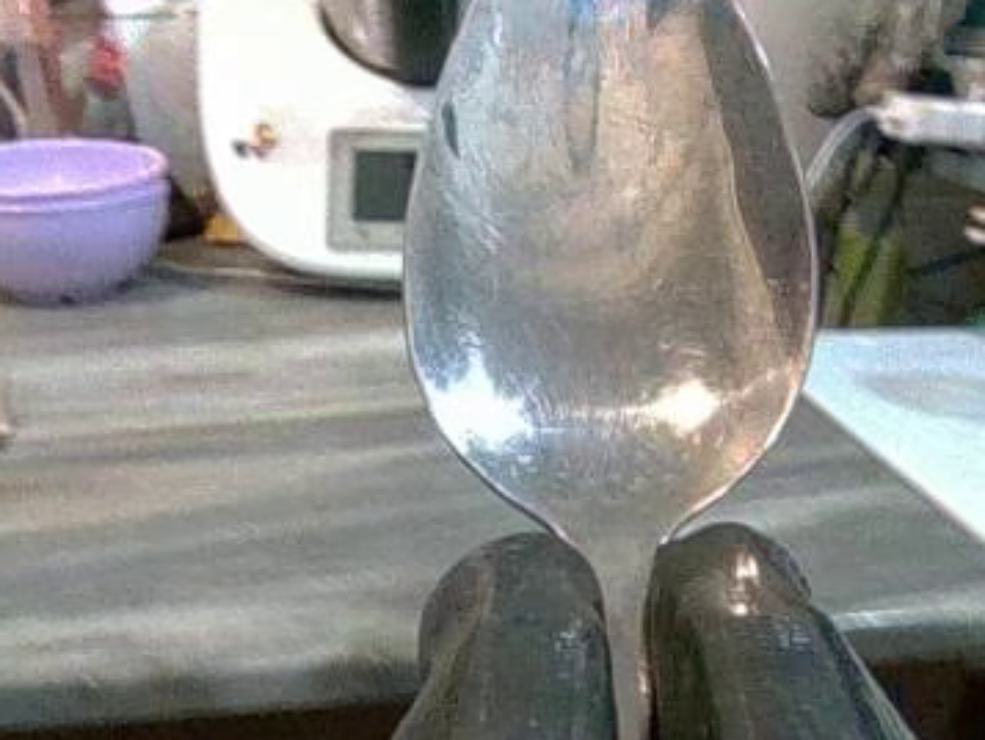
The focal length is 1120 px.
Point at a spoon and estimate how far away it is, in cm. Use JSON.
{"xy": [611, 222], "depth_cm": 12.2}
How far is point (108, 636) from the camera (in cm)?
35.2
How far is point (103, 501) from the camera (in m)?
0.435
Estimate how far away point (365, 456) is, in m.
0.490
